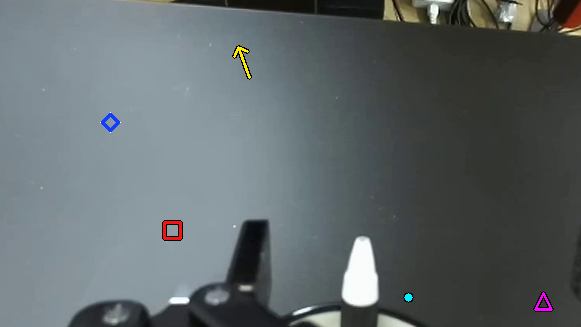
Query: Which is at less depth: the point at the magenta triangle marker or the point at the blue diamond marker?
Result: Depth-wise, of the point at the magenta triangle marker and the point at the blue diamond marker, the nearer is the point at the magenta triangle marker.
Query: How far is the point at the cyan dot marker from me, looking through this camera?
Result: The camera depth at the point at the cyan dot marker is 26.1 centimeters.
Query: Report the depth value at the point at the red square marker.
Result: From the viewpoint of this photo, the point at the red square marker is 27.8 centimeters away.
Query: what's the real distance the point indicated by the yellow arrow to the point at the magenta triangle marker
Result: A straight line from the point indicated by the yellow arrow to the point at the magenta triangle marker would be 20.2 centimeters long.
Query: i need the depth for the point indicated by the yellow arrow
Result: The point indicated by the yellow arrow sits 31.5 centimeters from the camera.
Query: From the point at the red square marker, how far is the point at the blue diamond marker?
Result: The distance of the point at the red square marker from the point at the blue diamond marker is about 6.9 centimeters.
